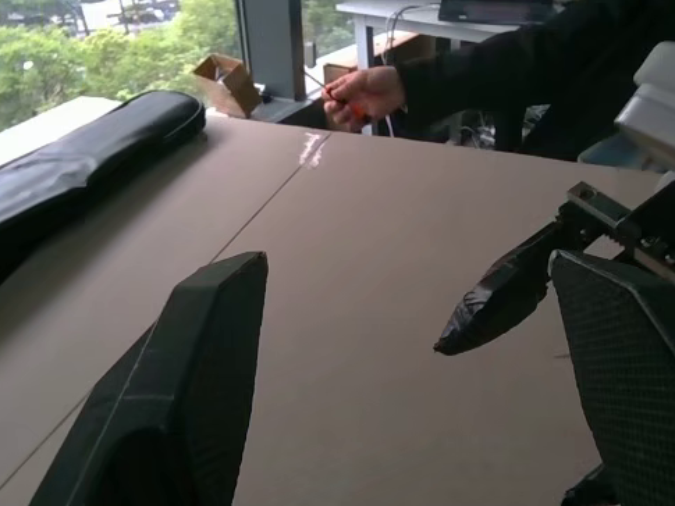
Give me the range from the camera to the spot at pixel (135, 238). -> 45.0 cm
Give me the range from the camera to the spot at pixel (292, 227). -> 47.0 cm
Give me the range from the camera to the spot at pixel (93, 313). -> 37.4 cm
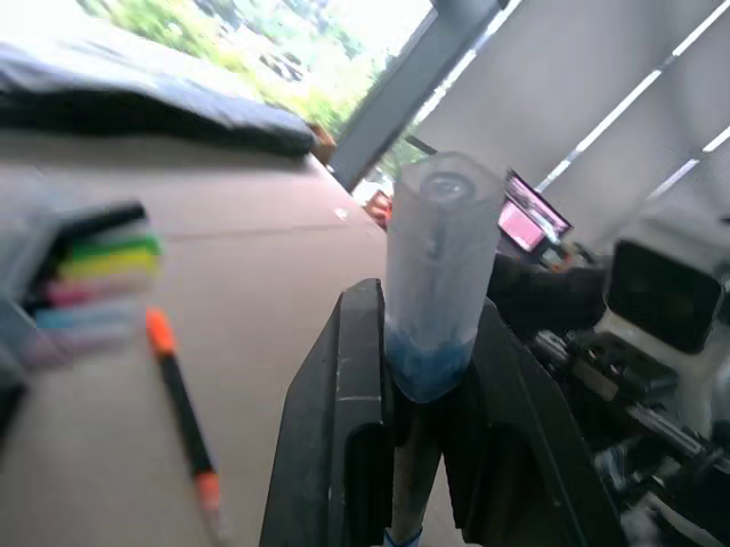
Give me the range from the camera to the spot at pixel (311, 163). -> 74.6 cm
Give me the range from the camera to the spot at pixel (613, 288). -> 18.7 cm
Give me the range from the camera to the spot at pixel (332, 187). -> 72.4 cm
